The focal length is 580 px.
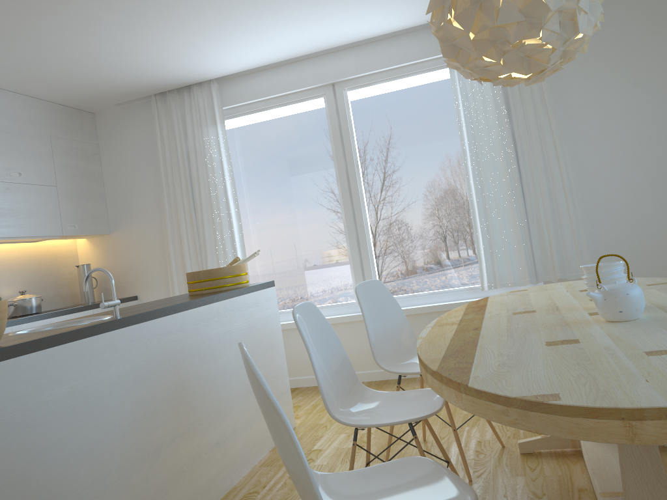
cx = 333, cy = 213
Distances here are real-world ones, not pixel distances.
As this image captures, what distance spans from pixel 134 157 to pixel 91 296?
51.7 inches

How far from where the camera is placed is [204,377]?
2.79 meters

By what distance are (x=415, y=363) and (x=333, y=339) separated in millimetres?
727

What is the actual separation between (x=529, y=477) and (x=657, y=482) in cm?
114

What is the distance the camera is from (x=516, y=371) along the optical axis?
1407 millimetres

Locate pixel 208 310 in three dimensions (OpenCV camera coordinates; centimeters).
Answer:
(-64, 49, 292)

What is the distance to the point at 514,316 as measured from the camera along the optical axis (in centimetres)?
224

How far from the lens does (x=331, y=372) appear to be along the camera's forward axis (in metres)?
2.28

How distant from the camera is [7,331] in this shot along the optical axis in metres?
3.89

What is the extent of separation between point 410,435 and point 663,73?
3041mm

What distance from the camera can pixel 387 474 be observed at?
157 centimetres

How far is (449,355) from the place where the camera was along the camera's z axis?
1712 mm

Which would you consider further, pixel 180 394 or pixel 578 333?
pixel 180 394

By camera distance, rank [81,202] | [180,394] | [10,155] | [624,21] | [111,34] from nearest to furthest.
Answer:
[180,394], [111,34], [624,21], [10,155], [81,202]

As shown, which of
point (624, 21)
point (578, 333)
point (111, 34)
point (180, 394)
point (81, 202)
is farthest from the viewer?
point (81, 202)

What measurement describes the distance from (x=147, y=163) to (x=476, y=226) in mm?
2975

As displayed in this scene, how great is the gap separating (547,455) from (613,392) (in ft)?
5.77

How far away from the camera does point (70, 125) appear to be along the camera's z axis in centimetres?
510

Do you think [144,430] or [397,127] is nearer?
[144,430]

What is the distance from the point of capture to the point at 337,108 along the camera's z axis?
4.87m

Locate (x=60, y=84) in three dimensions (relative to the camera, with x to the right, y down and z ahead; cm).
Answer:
(-215, -102, 454)

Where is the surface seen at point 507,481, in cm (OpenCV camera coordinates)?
(74, 114, 246)
